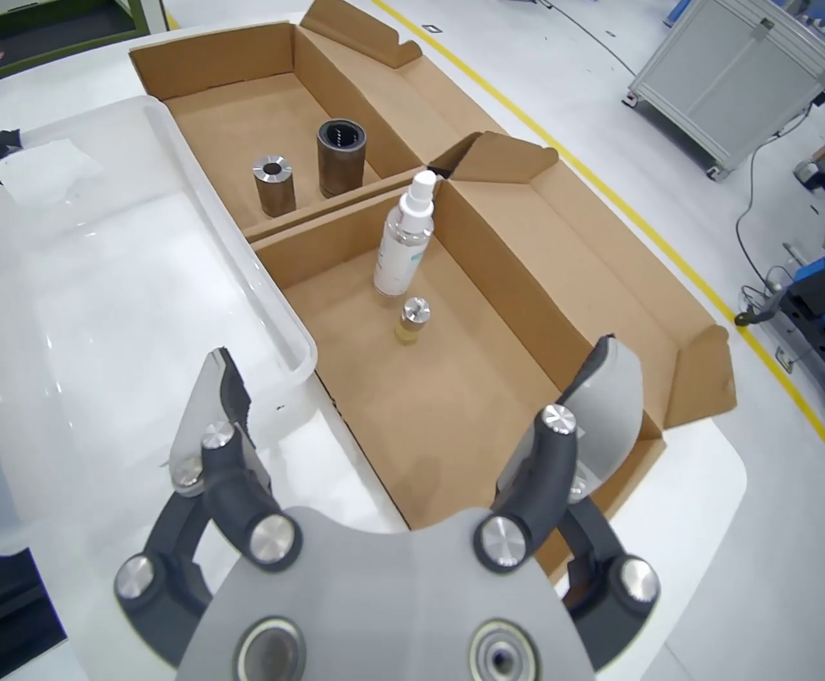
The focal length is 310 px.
Edge to edge, the bottle near (403, 239) spans 4.0 cm.
The z-distance from the camera to the bottle near (403, 239) is 25.3 cm.
